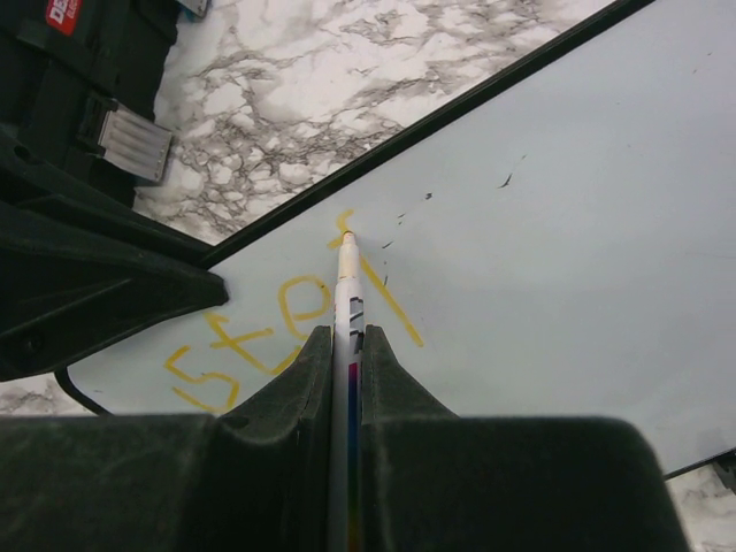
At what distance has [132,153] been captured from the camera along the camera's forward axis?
500 mm

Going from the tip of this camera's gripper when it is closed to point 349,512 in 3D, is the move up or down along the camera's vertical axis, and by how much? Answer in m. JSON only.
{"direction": "down", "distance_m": 0.029}

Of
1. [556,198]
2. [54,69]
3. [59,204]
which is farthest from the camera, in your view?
[54,69]

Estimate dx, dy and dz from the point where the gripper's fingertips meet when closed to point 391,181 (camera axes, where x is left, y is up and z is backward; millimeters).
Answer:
(-14, 57, -24)

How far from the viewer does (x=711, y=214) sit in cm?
19.5

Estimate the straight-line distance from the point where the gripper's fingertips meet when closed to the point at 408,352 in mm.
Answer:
78

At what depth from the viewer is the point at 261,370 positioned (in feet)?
0.705

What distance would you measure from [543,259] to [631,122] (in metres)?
0.063

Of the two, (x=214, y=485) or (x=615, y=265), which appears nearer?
(x=214, y=485)

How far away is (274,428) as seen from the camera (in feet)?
0.233

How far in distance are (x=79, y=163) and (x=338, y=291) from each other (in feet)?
1.405

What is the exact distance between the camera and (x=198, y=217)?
50.9 cm

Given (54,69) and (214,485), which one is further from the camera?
(54,69)

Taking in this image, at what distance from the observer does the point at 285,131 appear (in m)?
0.492

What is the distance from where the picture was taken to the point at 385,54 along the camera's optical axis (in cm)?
47.0

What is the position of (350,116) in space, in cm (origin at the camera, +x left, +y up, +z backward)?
(2.2, 16.8, -46.9)

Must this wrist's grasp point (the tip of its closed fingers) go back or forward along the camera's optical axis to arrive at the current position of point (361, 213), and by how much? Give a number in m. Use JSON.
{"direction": "forward", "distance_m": 0.030}

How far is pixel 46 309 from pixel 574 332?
0.755 ft

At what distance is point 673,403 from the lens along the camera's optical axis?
26.7 cm

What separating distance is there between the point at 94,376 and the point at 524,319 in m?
0.204

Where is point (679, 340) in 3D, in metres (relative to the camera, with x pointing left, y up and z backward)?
(-0.165, -0.033, -0.240)

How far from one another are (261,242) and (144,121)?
42.7 centimetres

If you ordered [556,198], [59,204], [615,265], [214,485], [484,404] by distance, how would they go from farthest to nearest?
[484,404]
[615,265]
[556,198]
[59,204]
[214,485]

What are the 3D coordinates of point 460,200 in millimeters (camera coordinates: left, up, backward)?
(-36, 31, -180)

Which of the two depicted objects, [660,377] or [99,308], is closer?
[99,308]

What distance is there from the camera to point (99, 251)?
0.155m

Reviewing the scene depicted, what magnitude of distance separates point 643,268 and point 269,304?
6.78 inches
